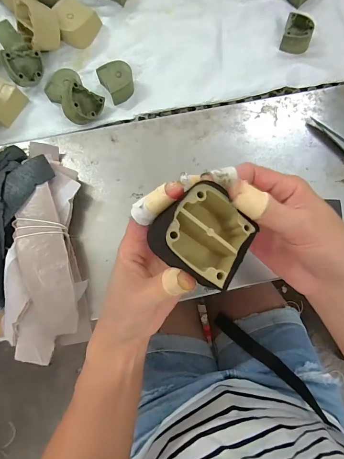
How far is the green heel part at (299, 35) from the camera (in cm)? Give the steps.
Edges: (303, 14), (291, 54)
Real size ≈ 6.0 cm
Apparent size = √((303 - 291)² + (54 - 14)²) = 42 px
Focal length ≈ 280 px
Distance from the camera = focal length × real size / apparent size = 280 × 6.0 / 42 = 40.0 cm
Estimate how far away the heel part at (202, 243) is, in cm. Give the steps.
Edges: (159, 213), (242, 262)
Real size ≈ 6.6 cm
Apparent size = √((242 - 159)² + (262 - 213)²) = 96 px
Distance from the camera = focal length × real size / apparent size = 280 × 6.6 / 96 = 19.2 cm
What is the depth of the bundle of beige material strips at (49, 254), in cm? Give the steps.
Edges: (31, 143), (48, 364)
Real size ≈ 24.3 cm
Apparent size = √((48 - 31)² + (364 - 143)²) = 222 px
Distance from the camera = focal length × real size / apparent size = 280 × 24.3 / 222 = 30.6 cm
